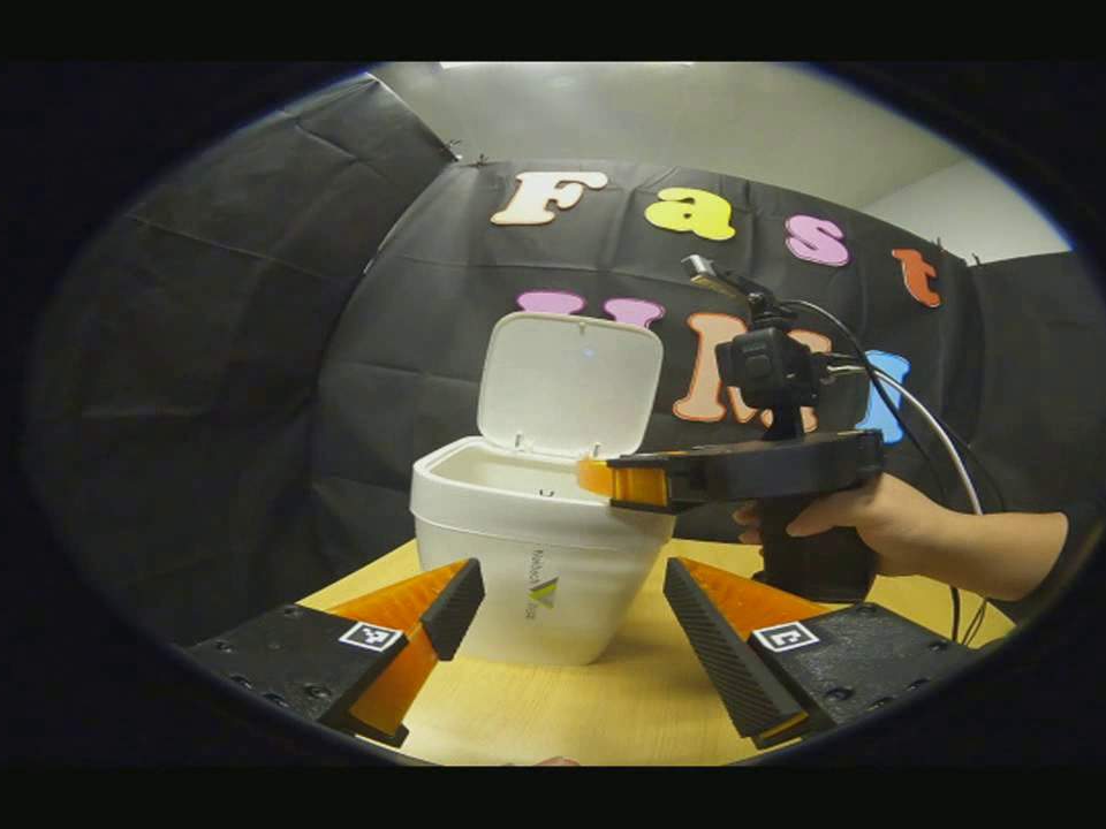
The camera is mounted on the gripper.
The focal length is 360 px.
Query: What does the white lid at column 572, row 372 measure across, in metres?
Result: 0.201 metres
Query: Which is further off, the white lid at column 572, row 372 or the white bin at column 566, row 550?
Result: the white lid
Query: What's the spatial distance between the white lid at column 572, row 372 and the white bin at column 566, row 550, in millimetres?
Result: 237 millimetres
